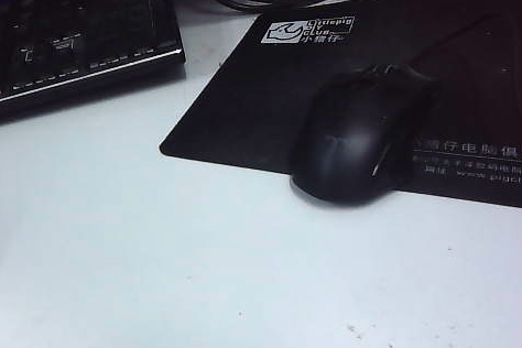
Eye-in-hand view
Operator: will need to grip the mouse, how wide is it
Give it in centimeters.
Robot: 6.1 centimetres
